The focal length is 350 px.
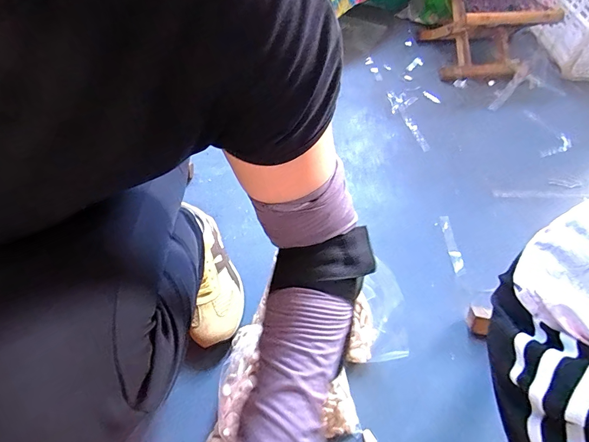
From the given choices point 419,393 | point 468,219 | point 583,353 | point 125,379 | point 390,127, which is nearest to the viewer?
point 125,379

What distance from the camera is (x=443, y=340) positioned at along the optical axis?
1.919ft

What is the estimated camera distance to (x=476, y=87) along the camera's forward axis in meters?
0.98

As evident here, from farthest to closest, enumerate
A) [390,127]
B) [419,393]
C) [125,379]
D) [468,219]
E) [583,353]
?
1. [390,127]
2. [468,219]
3. [419,393]
4. [583,353]
5. [125,379]

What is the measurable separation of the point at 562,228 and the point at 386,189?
18.02 inches

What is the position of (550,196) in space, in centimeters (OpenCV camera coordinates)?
(55.5, -5.5, 74.7)

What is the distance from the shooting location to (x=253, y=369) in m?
0.49

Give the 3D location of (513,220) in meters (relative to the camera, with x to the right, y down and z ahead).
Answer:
(0.450, -0.002, 0.713)

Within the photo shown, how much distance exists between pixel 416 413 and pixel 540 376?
31.5cm

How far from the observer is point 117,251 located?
10.14 inches

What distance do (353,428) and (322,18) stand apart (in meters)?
0.52

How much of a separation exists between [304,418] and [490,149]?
2.575 ft

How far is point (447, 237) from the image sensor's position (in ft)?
2.27

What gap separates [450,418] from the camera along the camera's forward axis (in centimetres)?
52.5

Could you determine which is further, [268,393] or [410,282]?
[410,282]

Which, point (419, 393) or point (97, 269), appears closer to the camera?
point (97, 269)

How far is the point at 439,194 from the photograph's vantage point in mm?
765

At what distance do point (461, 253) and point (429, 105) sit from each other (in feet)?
1.58

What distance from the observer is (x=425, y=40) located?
1.10 m

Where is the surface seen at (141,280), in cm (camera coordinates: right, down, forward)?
(-11.7, 4.4, 27.5)

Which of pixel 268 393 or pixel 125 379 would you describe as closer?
pixel 125 379

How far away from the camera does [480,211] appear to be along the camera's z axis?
73.9 centimetres

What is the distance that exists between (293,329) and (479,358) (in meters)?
0.41
